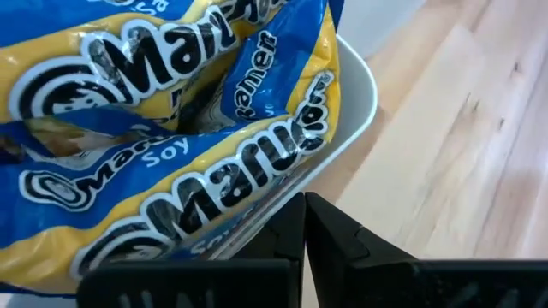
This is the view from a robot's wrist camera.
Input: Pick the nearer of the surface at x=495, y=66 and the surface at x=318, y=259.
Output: the surface at x=318, y=259
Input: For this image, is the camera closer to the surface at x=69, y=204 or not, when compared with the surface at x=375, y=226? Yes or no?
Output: yes
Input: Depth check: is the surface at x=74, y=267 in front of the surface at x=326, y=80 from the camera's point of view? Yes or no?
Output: yes
